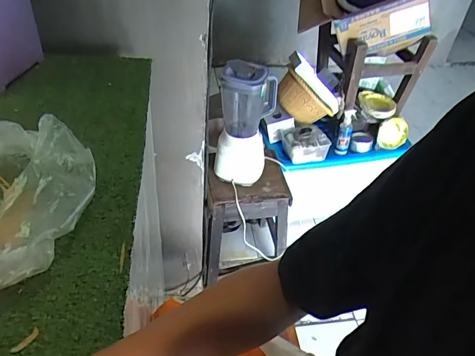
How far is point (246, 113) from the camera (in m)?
1.161
